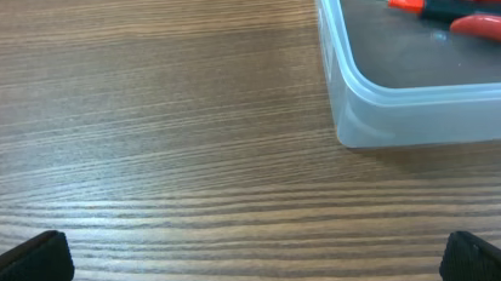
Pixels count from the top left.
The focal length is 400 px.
From the wrist camera view, how far is the screwdriver at column 436, row 7 from the fingertips?
0.239 meters
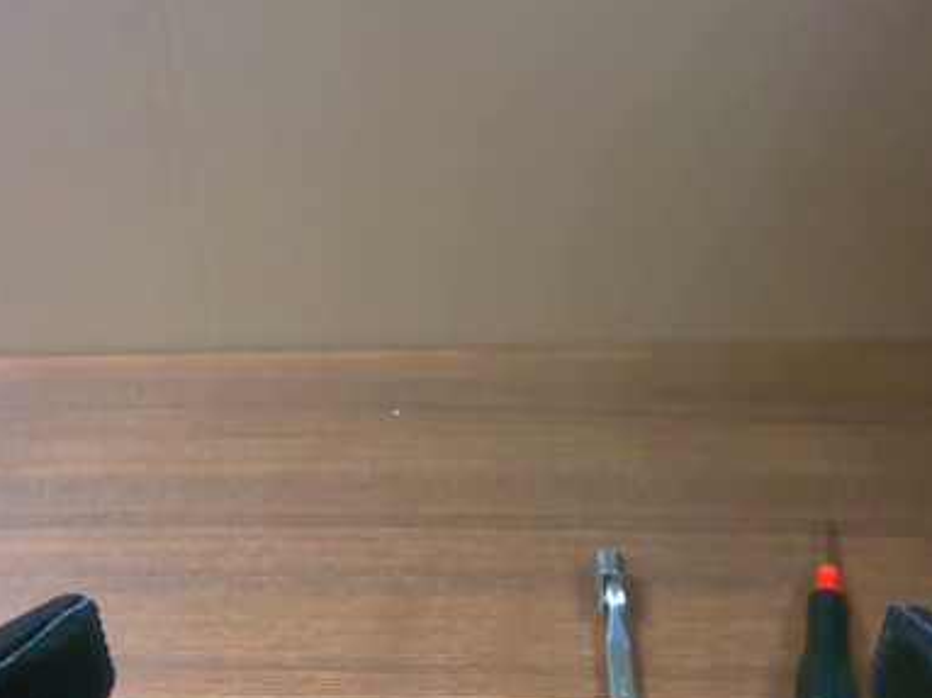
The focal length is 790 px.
From the wrist camera view, how far is the screwdriver at column 823, row 684 from the fingertips?
0.264 meters
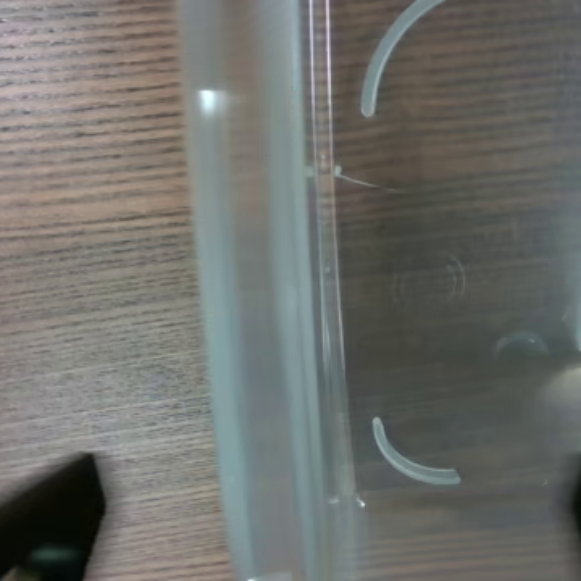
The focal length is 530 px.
From the wrist camera view, how far is the container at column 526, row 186 from the fingertips?
0.089 meters
